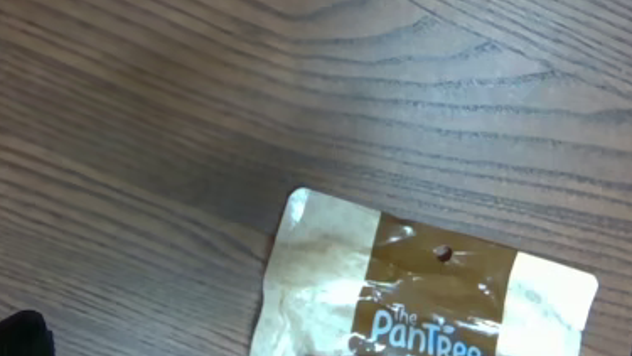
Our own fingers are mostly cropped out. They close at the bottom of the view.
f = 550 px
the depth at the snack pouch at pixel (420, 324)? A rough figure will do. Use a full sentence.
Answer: The photo places the snack pouch at pixel (420, 324) at a depth of 10 inches.
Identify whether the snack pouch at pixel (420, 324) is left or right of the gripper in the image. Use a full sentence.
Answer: The side of the gripper that the snack pouch at pixel (420, 324) is on is the right.
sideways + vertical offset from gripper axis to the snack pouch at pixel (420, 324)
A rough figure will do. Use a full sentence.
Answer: It's 2 inches right and 4 inches down in the gripper's frame.
